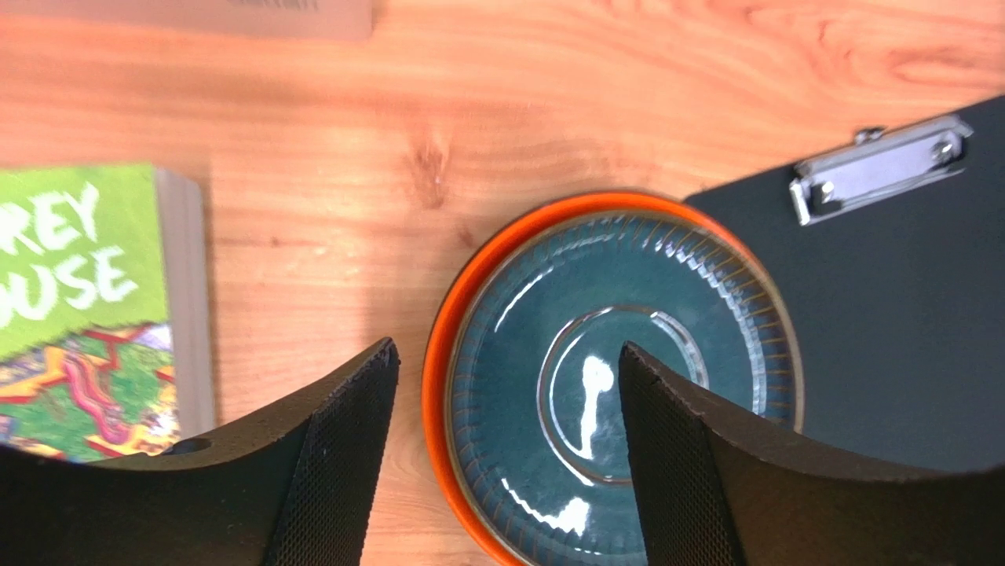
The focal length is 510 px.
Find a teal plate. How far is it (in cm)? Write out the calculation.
Location: (626, 276)
Edge pixels: (469, 503), (747, 260)
Span in pixels = √((747 - 469)² + (503 - 260)²) = 369 px
Physical span ≈ 14.0 cm
Depth = focal length · physical span / span in pixels = 510 · 14.0 / 369 = 19.3 cm
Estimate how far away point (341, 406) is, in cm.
9.8
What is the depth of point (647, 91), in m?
0.231
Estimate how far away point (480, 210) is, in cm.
21.6
